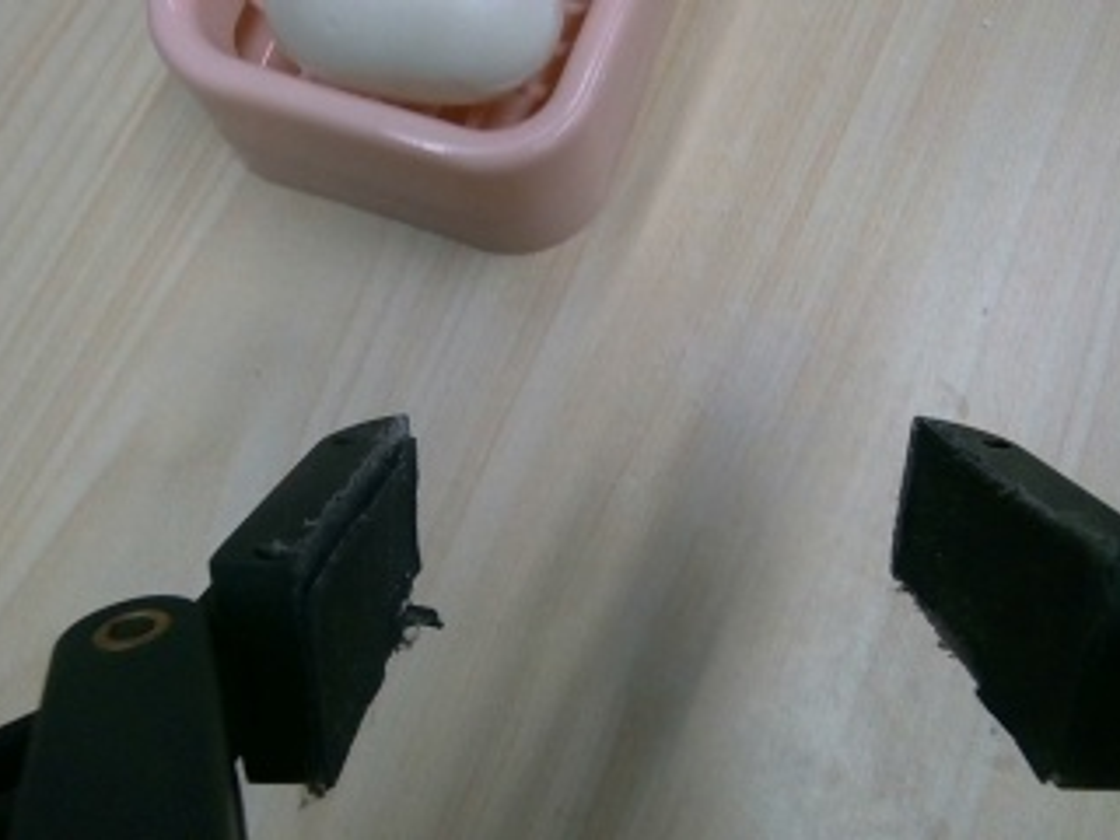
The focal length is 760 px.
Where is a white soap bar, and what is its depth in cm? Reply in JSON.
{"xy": [407, 50], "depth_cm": 12.3}
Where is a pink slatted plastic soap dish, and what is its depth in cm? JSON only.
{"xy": [491, 173], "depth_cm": 12.9}
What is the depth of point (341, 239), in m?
0.160
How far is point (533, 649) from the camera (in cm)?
14.6
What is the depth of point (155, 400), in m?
0.154
